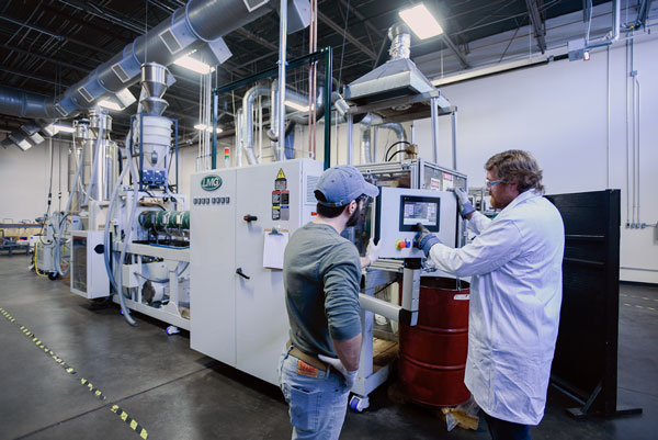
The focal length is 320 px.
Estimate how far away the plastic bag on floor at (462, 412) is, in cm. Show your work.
Endpoints: (441, 410), (479, 410)
Real span: about 21.8 cm
Span in pixels = 479 - 441 = 38 px
Distance from the camera = focal length * real span / span in pixels = 320 * 21.8 / 38 = 183.6 cm
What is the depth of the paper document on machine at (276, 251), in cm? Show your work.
Endpoints: (277, 228), (272, 269)
Real span: about 24.7 cm
Span in pixels = sqrt((277 - 272)^2 + (269 - 228)^2) = 41 px
Distance from the camera = focal length * real span / span in pixels = 320 * 24.7 / 41 = 192.8 cm
